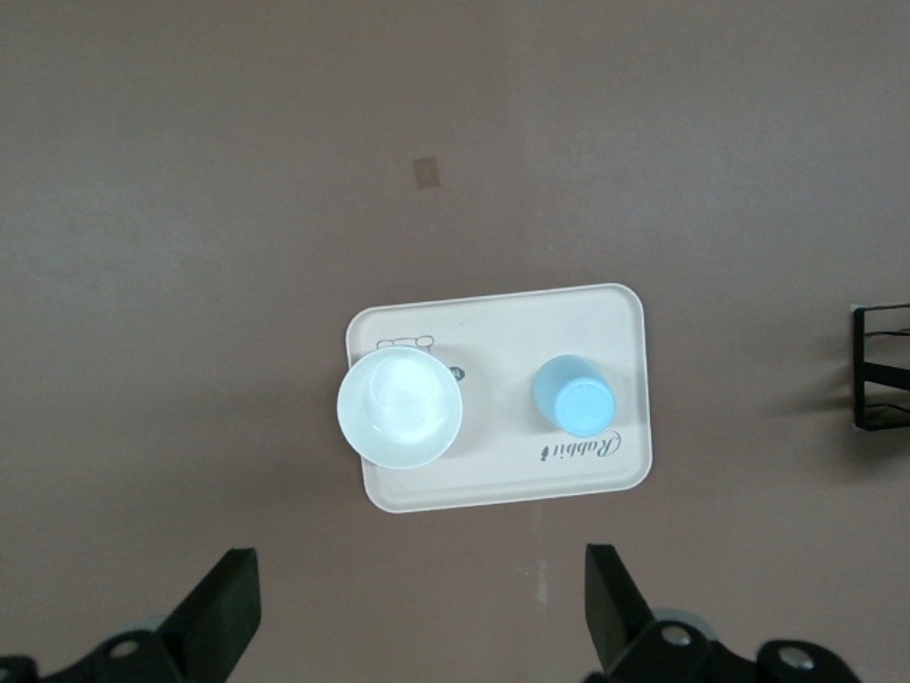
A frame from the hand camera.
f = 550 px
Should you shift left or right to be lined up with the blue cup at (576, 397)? Right.
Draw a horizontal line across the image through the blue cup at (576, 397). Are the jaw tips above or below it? Below.
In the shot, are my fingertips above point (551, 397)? No.
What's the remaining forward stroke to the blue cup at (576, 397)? 33.4 centimetres.
